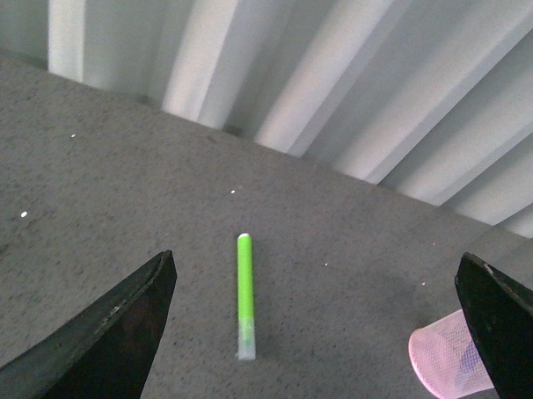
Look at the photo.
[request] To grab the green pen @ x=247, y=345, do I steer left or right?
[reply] left
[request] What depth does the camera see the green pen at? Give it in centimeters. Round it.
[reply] Its depth is about 32 cm.
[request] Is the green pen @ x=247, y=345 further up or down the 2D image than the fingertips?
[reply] The green pen @ x=247, y=345 is further down in the 2D image.
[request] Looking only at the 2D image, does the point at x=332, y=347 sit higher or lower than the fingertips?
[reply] The point at x=332, y=347 is lower in the 2D image.
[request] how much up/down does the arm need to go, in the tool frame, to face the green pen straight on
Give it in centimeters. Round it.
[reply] Just 21 cm down.
